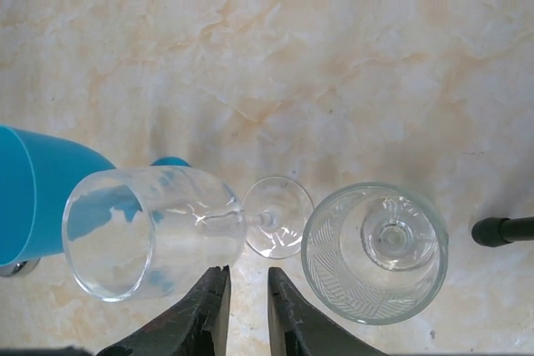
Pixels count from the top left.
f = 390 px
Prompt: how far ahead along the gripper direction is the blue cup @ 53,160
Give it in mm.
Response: 95

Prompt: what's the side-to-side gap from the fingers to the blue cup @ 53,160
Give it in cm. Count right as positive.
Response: -11.5

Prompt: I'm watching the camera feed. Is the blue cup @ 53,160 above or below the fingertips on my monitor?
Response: above

